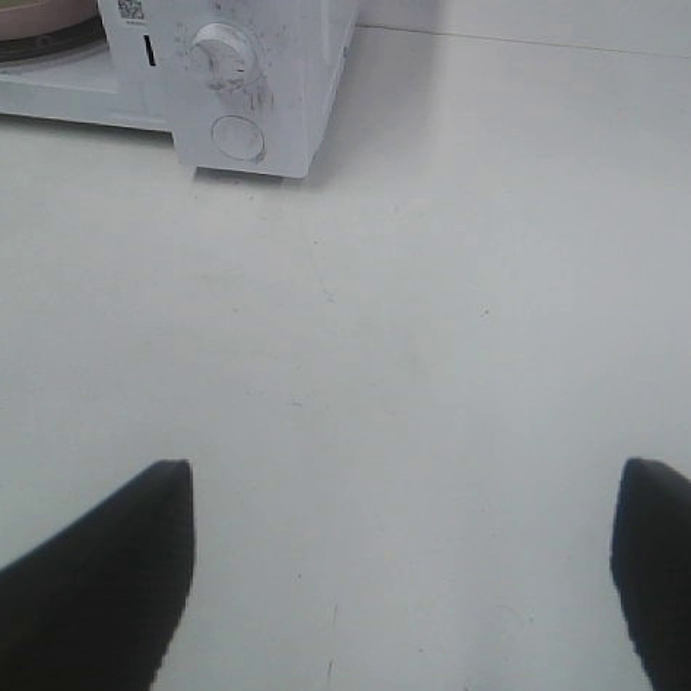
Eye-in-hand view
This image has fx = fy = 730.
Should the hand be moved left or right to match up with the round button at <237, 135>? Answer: Left
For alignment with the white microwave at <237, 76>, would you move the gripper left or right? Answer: Left
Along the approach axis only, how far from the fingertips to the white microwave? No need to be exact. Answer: Approx. 36 centimeters
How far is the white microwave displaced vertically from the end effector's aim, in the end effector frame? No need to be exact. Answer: Up: 5 centimeters
